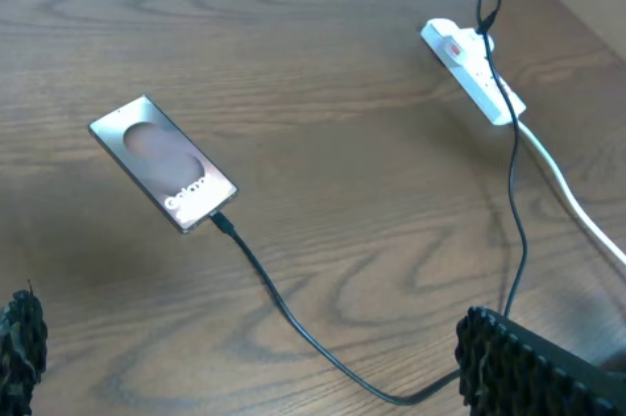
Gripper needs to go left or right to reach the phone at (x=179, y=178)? left
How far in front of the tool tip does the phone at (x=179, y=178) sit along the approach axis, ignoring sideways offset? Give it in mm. 328
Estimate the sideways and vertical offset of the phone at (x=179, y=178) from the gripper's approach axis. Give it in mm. left: 84, down: 122
